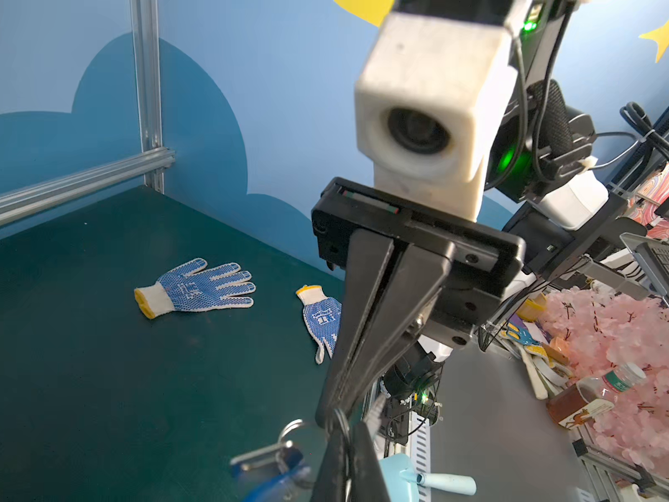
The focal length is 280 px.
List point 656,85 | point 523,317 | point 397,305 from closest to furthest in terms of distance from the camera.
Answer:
point 397,305 → point 656,85 → point 523,317

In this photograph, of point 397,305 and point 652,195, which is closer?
point 397,305

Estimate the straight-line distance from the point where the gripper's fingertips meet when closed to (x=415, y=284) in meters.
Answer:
0.068

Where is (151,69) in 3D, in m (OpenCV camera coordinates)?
(-0.399, -0.367, 0.677)

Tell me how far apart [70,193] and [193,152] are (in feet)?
0.889

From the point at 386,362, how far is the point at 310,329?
0.492 meters

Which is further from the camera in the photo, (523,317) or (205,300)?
(523,317)

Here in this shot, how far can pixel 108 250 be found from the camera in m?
0.590

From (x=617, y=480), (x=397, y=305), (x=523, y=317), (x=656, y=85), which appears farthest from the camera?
(x=523, y=317)

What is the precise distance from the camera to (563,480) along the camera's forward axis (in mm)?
514

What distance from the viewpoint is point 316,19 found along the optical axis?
0.576 meters

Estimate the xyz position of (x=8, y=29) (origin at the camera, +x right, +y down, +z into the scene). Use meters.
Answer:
(-0.476, -0.302, 0.470)

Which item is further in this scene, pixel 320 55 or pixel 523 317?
pixel 523 317

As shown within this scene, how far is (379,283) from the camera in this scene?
0.134 m

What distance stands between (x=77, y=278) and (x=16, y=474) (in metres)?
0.298

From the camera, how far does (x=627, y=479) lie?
1.785ft

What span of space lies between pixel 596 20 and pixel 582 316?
2.216 feet

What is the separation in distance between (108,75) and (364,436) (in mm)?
806

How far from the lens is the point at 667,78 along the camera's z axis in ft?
1.566

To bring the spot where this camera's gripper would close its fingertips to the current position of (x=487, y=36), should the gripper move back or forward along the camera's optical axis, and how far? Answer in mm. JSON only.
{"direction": "back", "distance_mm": 24}

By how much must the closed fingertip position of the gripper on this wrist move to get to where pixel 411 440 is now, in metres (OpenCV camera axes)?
(0.139, 0.265, 0.393)

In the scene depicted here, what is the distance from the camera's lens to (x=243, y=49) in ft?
2.071

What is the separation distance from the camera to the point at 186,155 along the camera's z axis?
30.35 inches

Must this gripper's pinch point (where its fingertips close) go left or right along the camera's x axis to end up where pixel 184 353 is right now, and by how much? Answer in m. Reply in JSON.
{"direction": "left", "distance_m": 0.258}

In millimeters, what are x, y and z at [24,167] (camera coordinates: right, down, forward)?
(-546, -135, 537)

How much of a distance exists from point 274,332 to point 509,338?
64.2 cm

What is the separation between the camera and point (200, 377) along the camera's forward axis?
45.5 centimetres
